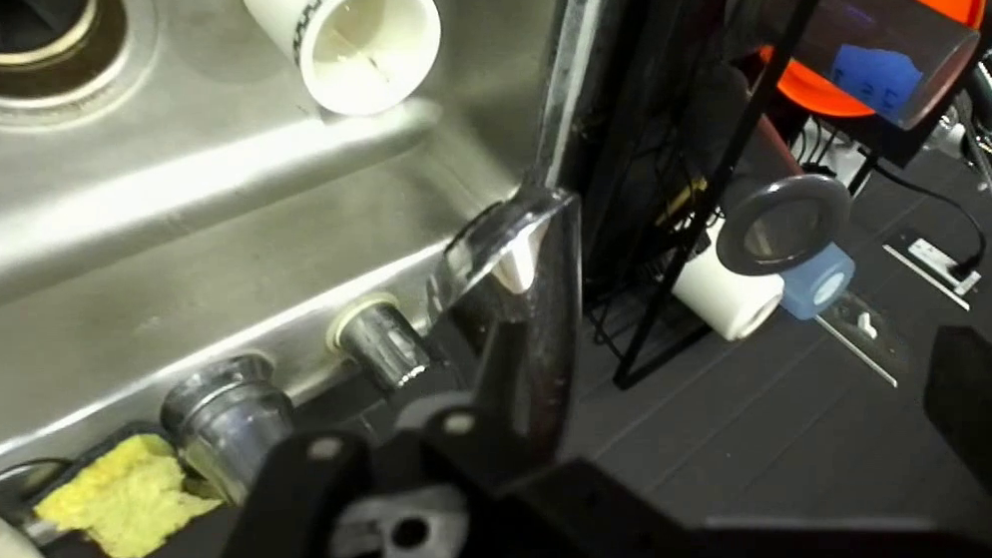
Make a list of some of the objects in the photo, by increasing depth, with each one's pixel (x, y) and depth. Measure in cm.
- chrome faucet: [503, 297]; 20.3 cm
- white paper roll: [735, 305]; 59.9 cm
- power outlet: [928, 262]; 84.6 cm

